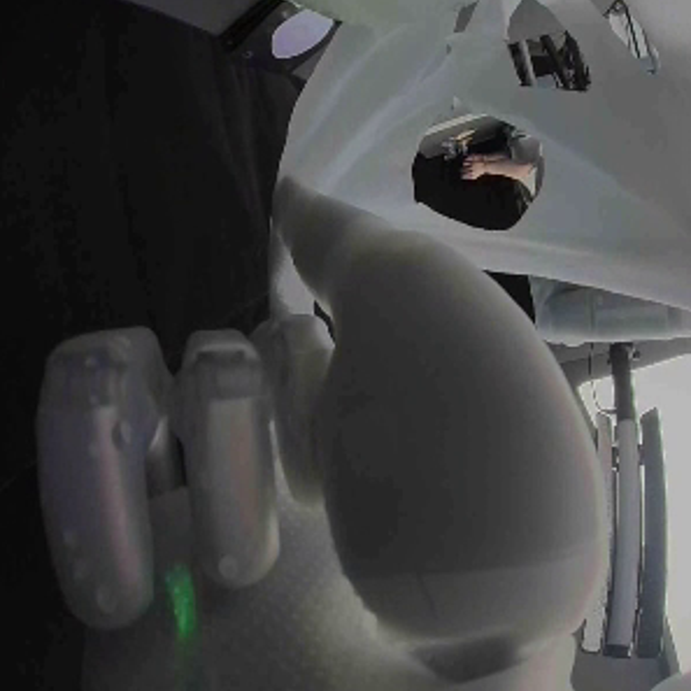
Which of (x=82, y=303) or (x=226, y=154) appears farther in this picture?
(x=226, y=154)

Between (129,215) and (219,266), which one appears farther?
(219,266)

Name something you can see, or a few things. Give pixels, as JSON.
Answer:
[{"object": "mask", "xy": [592, 94]}]

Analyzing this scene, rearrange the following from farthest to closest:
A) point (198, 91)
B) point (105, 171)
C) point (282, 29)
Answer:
point (198, 91), point (105, 171), point (282, 29)

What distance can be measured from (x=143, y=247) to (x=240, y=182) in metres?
0.32

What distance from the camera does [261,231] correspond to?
2.516 feet

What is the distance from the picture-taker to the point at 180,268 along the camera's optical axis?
20.89 inches

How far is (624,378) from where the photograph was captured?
509 millimetres

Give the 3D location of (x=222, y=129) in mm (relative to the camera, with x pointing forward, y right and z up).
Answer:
(629, -295, 401)

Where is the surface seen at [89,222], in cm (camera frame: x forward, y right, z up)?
(35.6, -38.1, 13.4)

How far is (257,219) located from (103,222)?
0.41 meters

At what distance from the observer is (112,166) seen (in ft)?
1.26

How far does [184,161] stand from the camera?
53.1 cm

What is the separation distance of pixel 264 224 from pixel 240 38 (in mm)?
517

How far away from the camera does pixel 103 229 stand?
1.254 ft

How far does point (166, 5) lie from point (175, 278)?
0.39 meters

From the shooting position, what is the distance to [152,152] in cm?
45.9

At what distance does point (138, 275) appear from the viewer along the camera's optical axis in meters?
0.45
